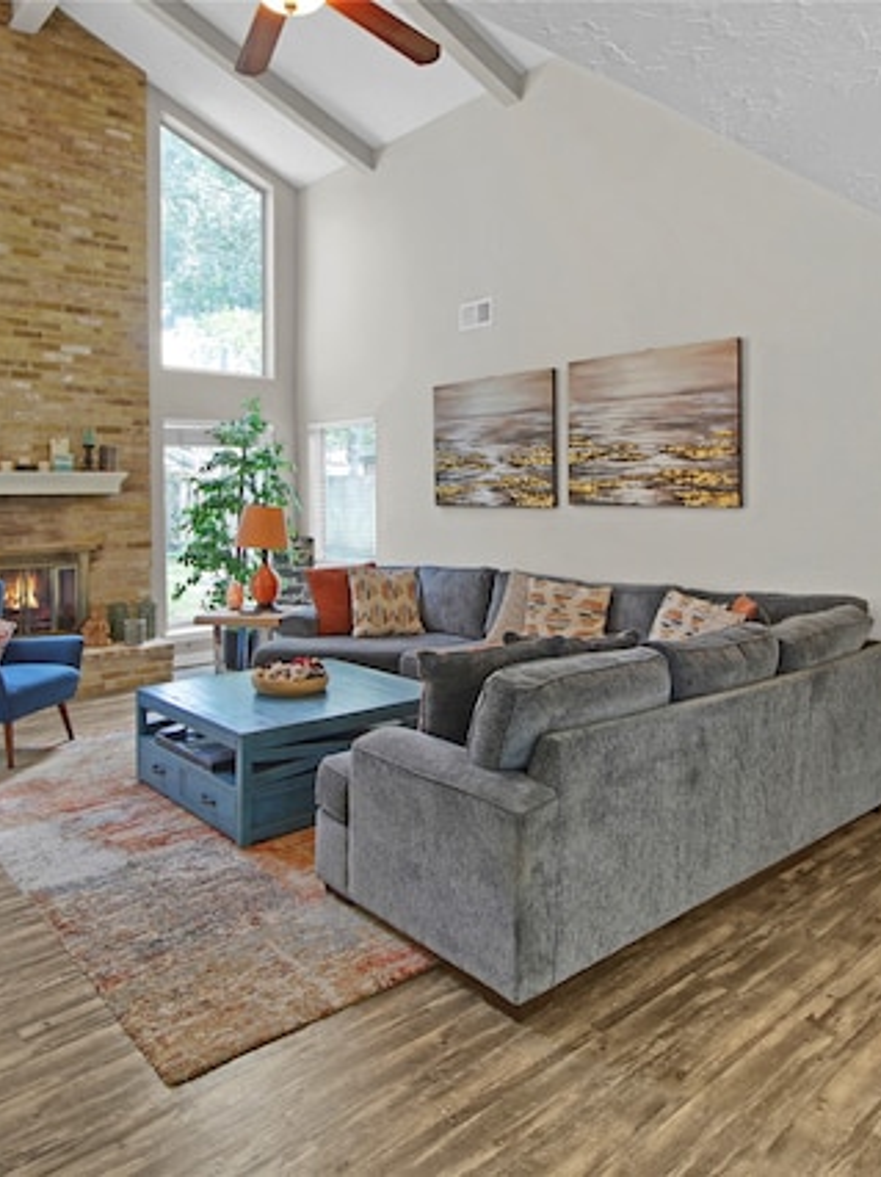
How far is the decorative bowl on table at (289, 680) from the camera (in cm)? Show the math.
Endpoints: (251, 682), (328, 673)
Actual size ~ 34.2 cm
Apparent size = sqrt((328 - 251)**2 + (682 - 673)**2) = 78 px
Focal length ~ 940 px
Depth = focal length * actual size / apparent size = 940 * 34.2 / 78 = 412.2 cm
